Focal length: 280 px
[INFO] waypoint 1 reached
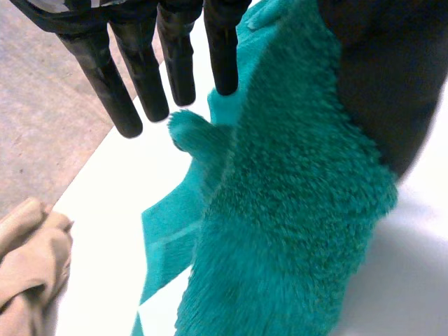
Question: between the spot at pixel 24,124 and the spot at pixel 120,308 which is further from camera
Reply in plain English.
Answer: Checking the spot at pixel 24,124 against the spot at pixel 120,308, the farther from the camera turns out to be the spot at pixel 24,124.

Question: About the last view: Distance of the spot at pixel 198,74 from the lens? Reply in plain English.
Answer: The camera sees the spot at pixel 198,74 at a depth of 18.6 inches.

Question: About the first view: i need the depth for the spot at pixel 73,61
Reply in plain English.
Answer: Seen from the camera, the spot at pixel 73,61 lies at a depth of 25.2 inches.

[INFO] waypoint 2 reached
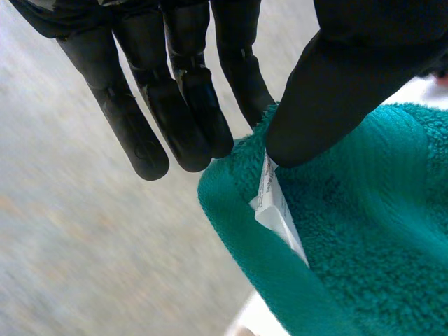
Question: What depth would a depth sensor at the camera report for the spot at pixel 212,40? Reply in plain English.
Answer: The spot at pixel 212,40 lies at roughly 30.8 inches from the camera.

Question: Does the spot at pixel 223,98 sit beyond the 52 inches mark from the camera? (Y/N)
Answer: N

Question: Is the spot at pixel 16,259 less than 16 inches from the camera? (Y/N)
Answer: N

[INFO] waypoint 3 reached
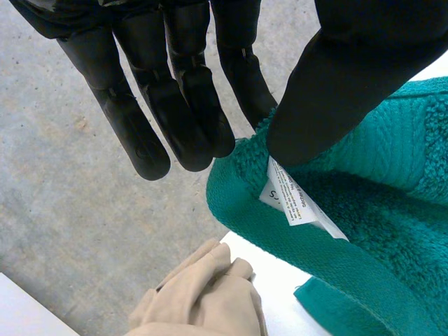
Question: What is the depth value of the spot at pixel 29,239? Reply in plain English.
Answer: The camera is separated from the spot at pixel 29,239 by 22.4 inches.

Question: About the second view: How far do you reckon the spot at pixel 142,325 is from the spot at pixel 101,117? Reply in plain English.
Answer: A string stretched from the spot at pixel 142,325 to the spot at pixel 101,117 would measure 19.6 inches.

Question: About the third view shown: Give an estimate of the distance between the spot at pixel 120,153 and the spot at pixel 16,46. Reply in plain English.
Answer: The Euclidean distance from the spot at pixel 120,153 to the spot at pixel 16,46 measures 11.8 inches.

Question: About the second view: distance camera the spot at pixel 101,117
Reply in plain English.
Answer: In camera coordinates, the spot at pixel 101,117 has a depth of 26.2 inches.

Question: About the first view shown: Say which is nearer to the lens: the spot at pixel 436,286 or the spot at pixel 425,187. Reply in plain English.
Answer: Depth-wise, of the spot at pixel 436,286 and the spot at pixel 425,187, the nearer is the spot at pixel 436,286.

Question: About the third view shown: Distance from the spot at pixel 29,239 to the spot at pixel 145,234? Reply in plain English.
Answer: The spot at pixel 29,239 lies at a distance from the spot at pixel 145,234 of about 9.3 inches.

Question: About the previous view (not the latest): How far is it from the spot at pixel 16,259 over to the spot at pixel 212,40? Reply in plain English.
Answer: A string stretched from the spot at pixel 16,259 to the spot at pixel 212,40 would measure 28.4 inches.

